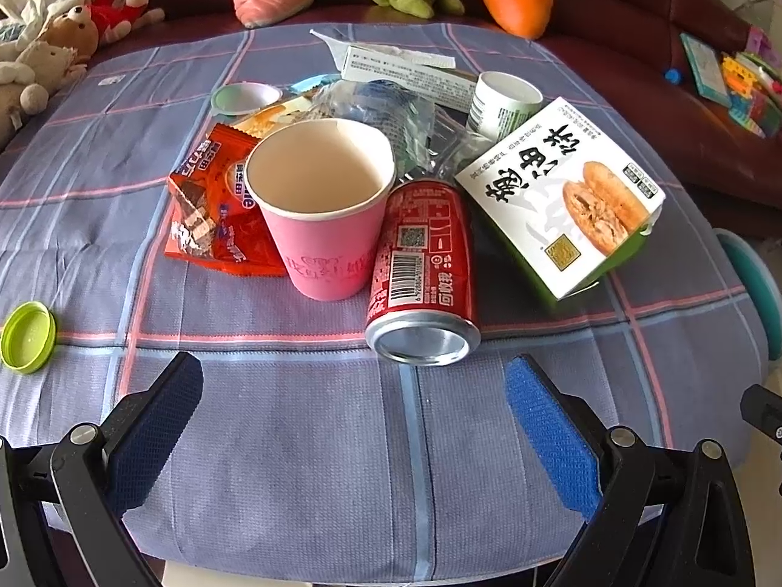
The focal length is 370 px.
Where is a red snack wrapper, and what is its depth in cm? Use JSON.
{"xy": [208, 207], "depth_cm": 19.5}
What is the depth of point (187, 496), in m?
0.147
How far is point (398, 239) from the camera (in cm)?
19.4
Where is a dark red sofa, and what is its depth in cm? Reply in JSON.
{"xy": [636, 37], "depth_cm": 85.3}
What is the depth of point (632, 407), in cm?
17.2
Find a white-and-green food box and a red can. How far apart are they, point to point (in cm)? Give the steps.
White-and-green food box: pixel (563, 195), depth ≈ 18.2 cm
Red can: pixel (424, 274), depth ≈ 17.4 cm
Offset across the image ≈ 9.3 cm
Depth offset = 18.2 − 17.4 = 0.8 cm
Straight-line distance = √(offset across the image² + depth offset²) = √(9.3² + 0.8²) = 9.3 cm
